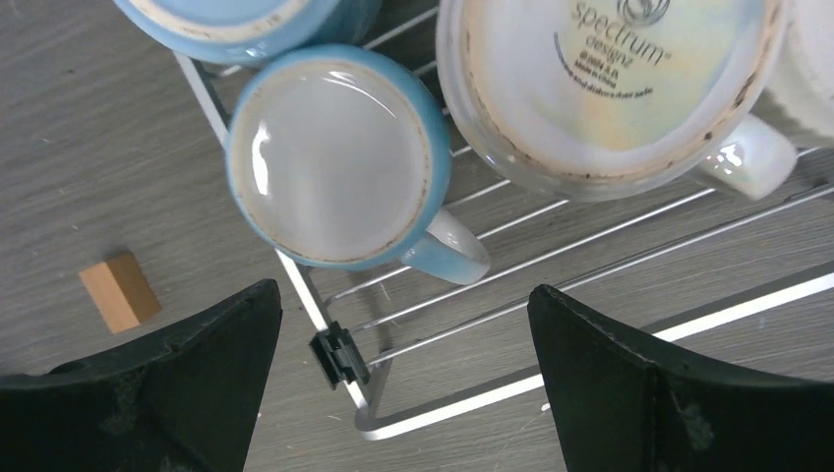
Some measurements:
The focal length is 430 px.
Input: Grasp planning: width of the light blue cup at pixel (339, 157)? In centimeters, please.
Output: about 7.9 cm
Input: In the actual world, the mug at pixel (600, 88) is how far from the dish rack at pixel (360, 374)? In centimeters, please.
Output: about 17.4 cm
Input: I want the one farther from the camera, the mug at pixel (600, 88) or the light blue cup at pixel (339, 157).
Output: the light blue cup
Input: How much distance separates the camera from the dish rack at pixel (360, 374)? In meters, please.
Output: about 0.222 m
